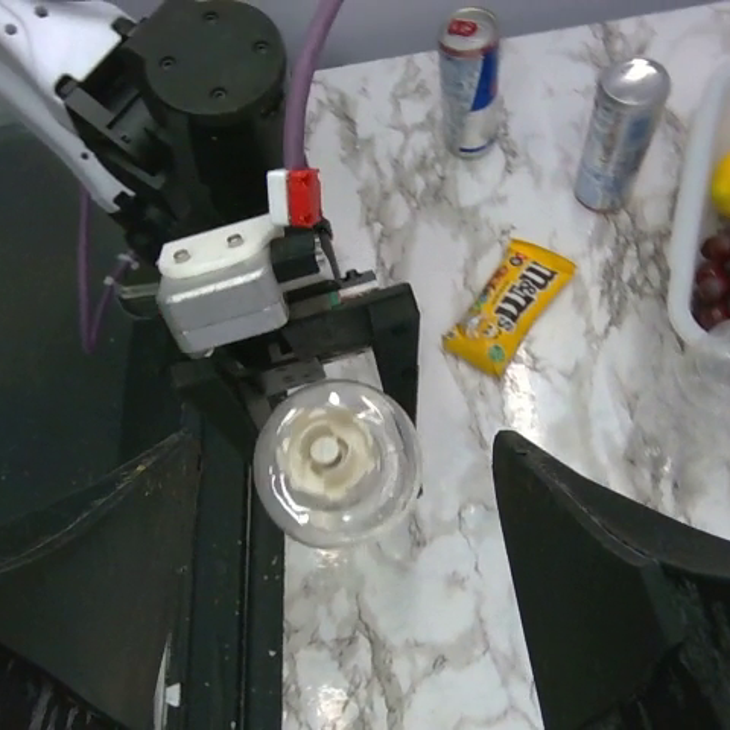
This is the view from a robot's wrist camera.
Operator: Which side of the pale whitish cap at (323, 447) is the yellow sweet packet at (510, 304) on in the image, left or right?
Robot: right
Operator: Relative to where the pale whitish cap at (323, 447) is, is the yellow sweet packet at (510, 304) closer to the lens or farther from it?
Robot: farther
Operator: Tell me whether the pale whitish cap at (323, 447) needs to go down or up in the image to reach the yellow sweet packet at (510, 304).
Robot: up
